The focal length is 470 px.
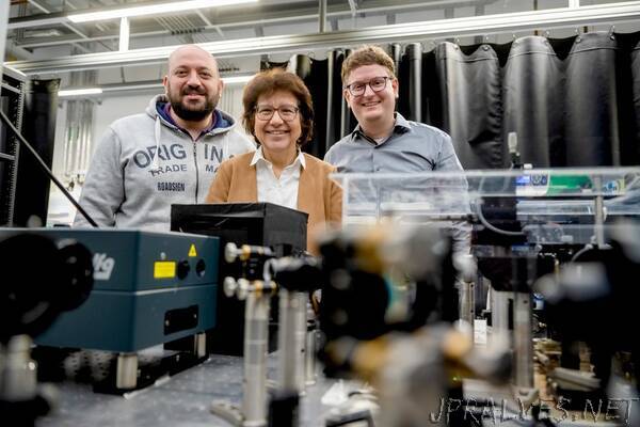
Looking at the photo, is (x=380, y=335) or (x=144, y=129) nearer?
(x=380, y=335)

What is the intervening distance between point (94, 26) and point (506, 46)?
369 centimetres

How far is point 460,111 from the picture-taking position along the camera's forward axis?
8.63 feet

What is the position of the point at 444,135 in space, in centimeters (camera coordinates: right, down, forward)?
(55, -35, 208)

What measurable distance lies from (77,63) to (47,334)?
2.31 metres

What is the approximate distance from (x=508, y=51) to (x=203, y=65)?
1.76 m

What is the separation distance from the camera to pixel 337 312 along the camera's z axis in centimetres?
55

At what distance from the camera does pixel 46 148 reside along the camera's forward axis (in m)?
3.07

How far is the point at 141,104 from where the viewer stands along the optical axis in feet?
17.6

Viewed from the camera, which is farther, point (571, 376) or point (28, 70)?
point (28, 70)

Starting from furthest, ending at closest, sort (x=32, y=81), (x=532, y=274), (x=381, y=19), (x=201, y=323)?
(x=381, y=19) → (x=32, y=81) → (x=201, y=323) → (x=532, y=274)

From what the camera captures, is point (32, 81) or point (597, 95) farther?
point (32, 81)

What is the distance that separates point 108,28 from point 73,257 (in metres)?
4.44

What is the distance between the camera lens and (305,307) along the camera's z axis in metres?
0.77

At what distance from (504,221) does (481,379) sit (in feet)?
1.46

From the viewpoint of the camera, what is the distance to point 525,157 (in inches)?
99.0

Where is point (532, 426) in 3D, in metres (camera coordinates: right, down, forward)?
(0.32, 0.32, 0.70)

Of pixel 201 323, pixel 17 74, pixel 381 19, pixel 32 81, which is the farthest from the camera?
pixel 381 19

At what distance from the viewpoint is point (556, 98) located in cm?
256

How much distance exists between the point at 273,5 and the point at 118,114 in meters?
2.37

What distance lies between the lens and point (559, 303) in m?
0.51

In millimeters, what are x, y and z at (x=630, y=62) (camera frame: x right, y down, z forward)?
(1664, -808, 2494)

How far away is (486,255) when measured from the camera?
742 millimetres
